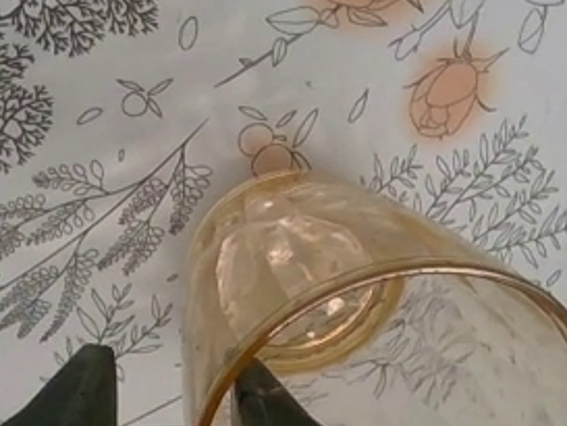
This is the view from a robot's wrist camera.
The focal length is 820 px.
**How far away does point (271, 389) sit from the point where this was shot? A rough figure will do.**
In camera coordinates, point (271, 389) has a depth of 12 centimetres.

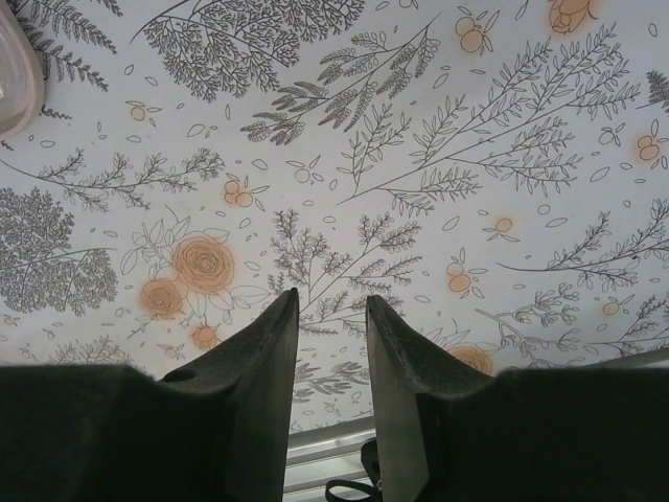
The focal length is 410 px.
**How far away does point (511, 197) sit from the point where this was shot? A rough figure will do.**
In camera coordinates, point (511, 197) has a depth of 22 centimetres.

